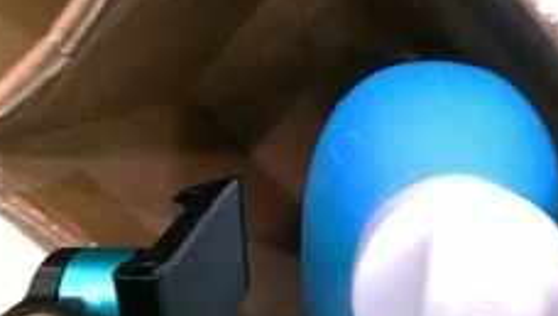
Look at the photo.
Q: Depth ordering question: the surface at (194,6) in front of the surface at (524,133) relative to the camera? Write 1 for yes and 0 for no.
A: 0
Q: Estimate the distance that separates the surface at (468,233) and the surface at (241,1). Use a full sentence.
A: The 3D distance between the surface at (468,233) and the surface at (241,1) comes to 16.6 centimeters.
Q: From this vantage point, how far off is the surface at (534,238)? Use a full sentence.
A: From where the picture was taken, the surface at (534,238) is about 6.5 centimeters away.
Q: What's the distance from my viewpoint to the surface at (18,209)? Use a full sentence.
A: From the viewpoint of this photo, the surface at (18,209) is 10.6 centimeters away.
